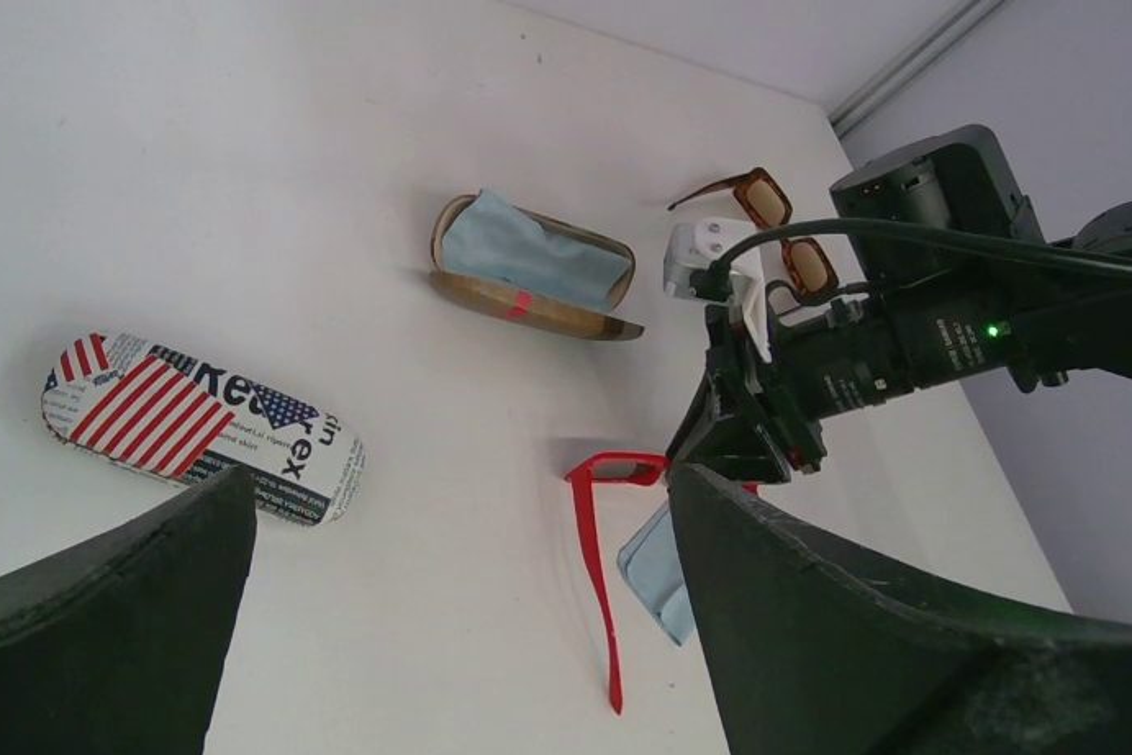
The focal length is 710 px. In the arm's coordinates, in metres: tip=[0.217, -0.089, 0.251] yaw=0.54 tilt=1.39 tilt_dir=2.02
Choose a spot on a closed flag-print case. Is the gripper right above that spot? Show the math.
Closed flag-print case: pixel (203, 429)
Where the gripper would land: (254, 648)
Offset right in the image: about -0.043 m
Offset up in the image: about 0.094 m
Image right, in the arm's axes = (cos(yaw), sin(yaw)) = (cos(0.54), sin(0.54)) = (0.858, 0.514)
Image up, in the arm's axes = (-sin(yaw), cos(yaw)) = (-0.514, 0.858)
Move = offset right * image right + offset up * image up = -0.043 * (0.858, 0.514) + 0.094 * (-0.514, 0.858) = (-0.085, 0.059) m
Target = tip + move = (0.217, -0.089) + (-0.085, 0.059) = (0.132, -0.030) m
Length of the move = sqrt((-0.085)^2 + 0.059^2) = 0.103 m
Lined up (within 0.02 m)? 0.103 >= 0.02, so no
